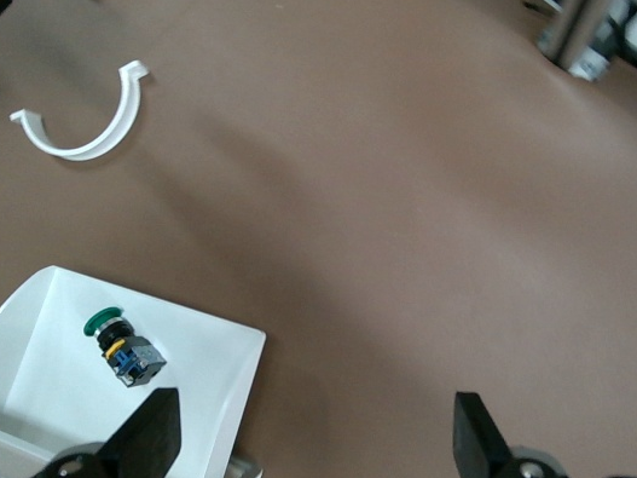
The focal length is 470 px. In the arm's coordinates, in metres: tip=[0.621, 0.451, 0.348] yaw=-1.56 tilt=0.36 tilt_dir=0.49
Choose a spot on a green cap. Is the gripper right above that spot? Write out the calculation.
Green cap: at (105, 315)
Going straight down, the gripper lands at: (397, 351)
Offset right in the picture ≈ -0.279 m
Offset up in the picture ≈ 0.042 m
Picture right, in the arm's axes = (cos(yaw), sin(yaw)) = (cos(-1.56), sin(-1.56)) = (0.011, -1.000)
Picture up, in the arm's axes = (-sin(yaw), cos(yaw)) = (1.000, 0.011)
Move = offset right · picture right + offset up · picture up = -0.279 · (0.011, -1.000) + 0.042 · (1.000, 0.011) = (0.039, 0.279) m
New position = tip + move = (0.621, 0.451) + (0.039, 0.279) = (0.660, 0.730) m
Distance to move = √(0.039² + 0.279²) = 0.282 m
Lined up (within 0.02 m)? 0.282 ≥ 0.02, so no
